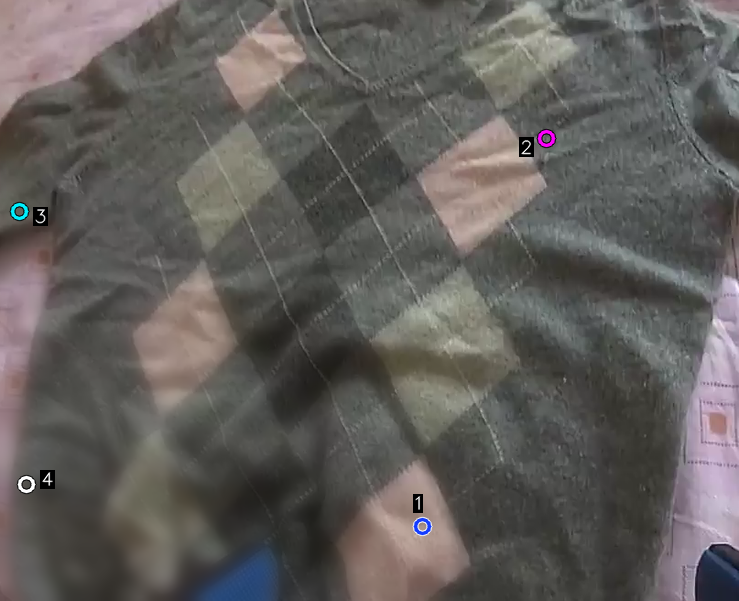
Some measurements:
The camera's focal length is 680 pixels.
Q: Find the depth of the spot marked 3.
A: around 44.2 centimetres
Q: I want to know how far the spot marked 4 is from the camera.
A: around 36.2 centimetres
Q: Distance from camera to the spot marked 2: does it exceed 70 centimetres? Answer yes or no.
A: no
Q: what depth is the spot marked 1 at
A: around 30.1 centimetres
